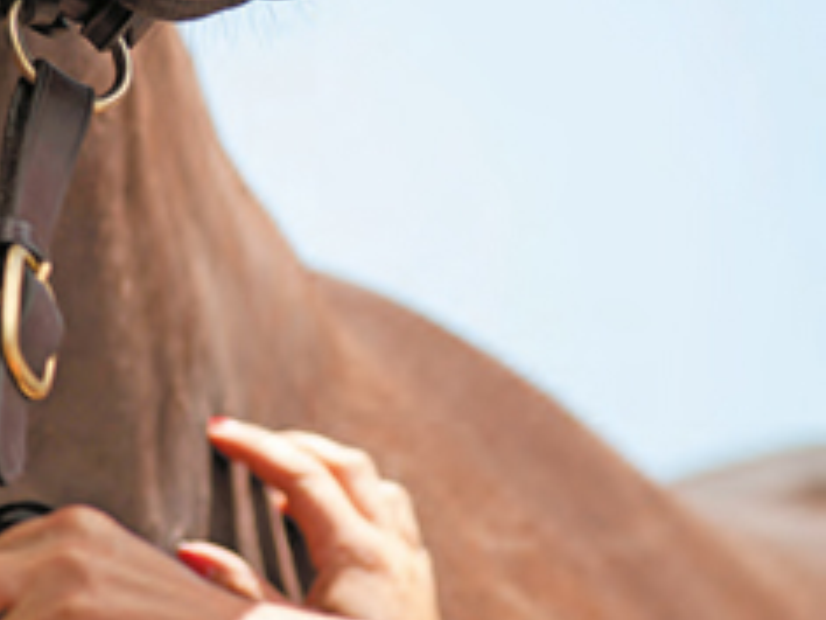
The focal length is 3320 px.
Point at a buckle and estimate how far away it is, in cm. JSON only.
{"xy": [12, 324], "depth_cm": 115.5}
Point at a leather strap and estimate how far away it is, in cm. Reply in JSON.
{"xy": [19, 295], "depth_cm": 116.2}
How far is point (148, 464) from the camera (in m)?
1.336
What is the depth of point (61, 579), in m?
1.133
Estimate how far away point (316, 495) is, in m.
1.345
